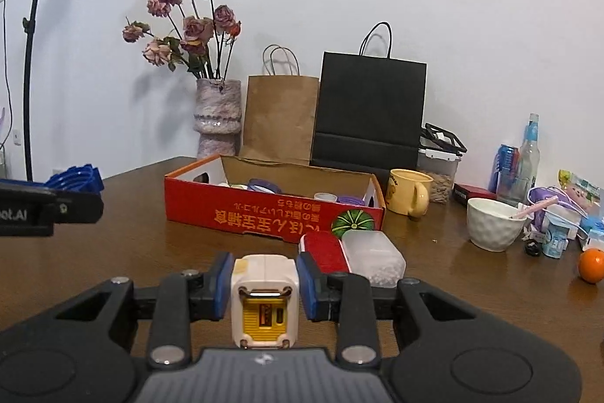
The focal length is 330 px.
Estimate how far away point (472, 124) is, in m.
0.735
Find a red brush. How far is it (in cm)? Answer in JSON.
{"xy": [323, 246], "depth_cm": 39.2}
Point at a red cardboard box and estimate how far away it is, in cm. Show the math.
Location: (194, 199)
Opposite edges: (164, 187), (383, 215)
Size in the image = sqrt((383 - 164)**2 + (215 - 187)**2) = 221 px
Actual size ~ 32.4 cm
Depth = focal length * actual size / size in the image = 330 * 32.4 / 221 = 48.4 cm
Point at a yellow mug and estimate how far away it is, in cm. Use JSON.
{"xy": [408, 187], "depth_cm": 59.9}
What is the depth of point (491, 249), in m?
0.449
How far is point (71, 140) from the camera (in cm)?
122.2
